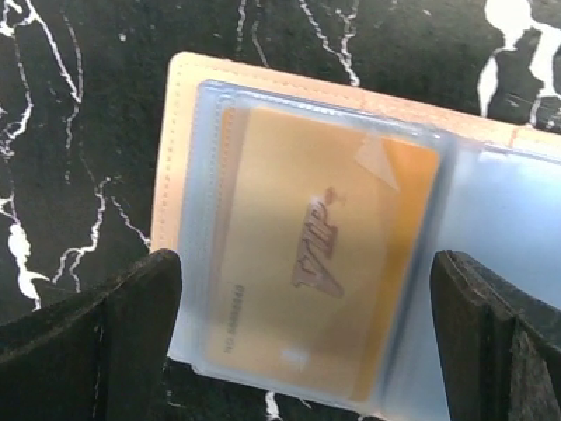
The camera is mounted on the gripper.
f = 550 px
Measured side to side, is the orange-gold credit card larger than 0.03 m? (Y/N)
Y
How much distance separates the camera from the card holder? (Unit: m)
0.170 m
